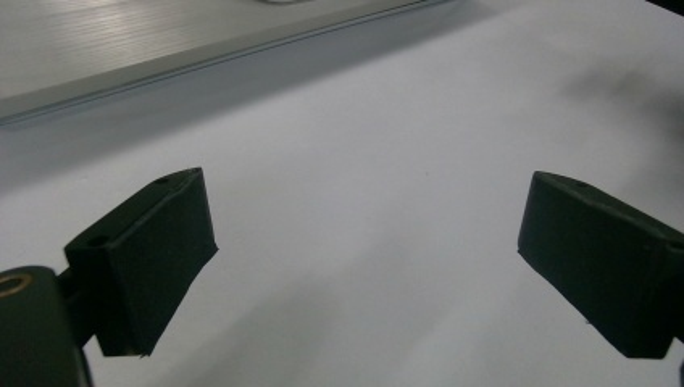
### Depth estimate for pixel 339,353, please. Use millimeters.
131

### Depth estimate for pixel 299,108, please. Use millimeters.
212

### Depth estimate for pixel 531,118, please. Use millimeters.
244

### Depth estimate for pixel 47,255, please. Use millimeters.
136

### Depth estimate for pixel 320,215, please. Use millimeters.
168

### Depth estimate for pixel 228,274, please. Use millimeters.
143

